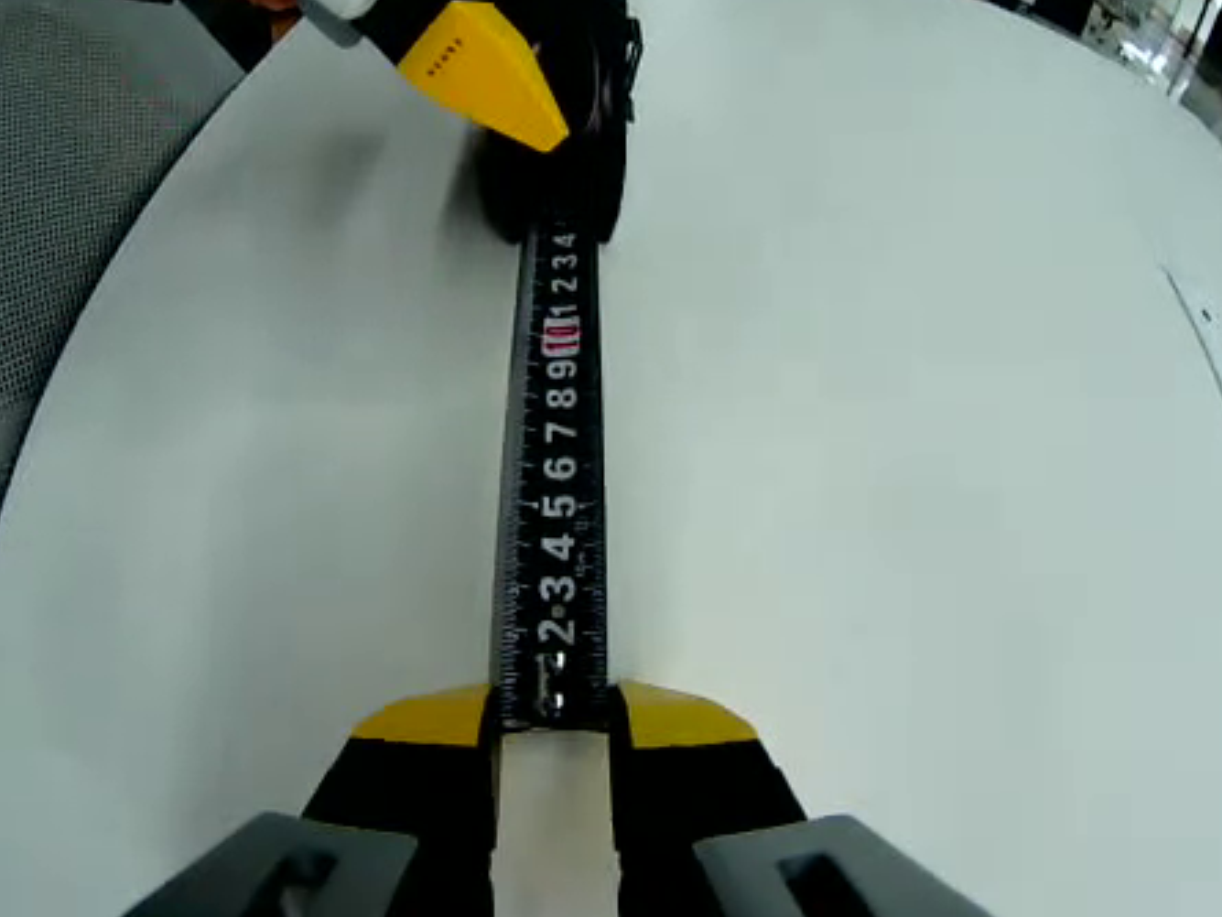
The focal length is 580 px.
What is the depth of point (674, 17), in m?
0.297
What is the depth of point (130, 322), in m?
0.202
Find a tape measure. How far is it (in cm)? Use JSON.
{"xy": [550, 632], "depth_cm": 12.1}
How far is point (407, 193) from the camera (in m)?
0.220
